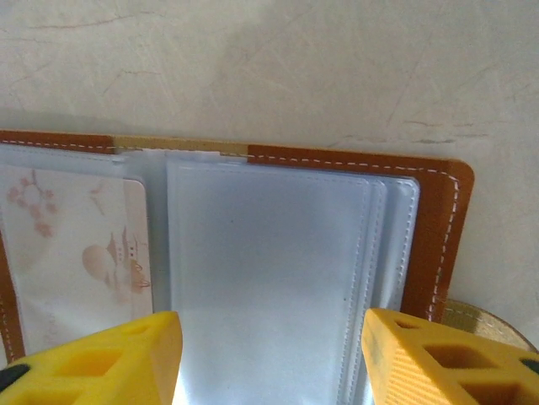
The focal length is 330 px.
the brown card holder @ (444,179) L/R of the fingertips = Right
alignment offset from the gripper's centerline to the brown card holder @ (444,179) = 43 mm right and 41 mm up
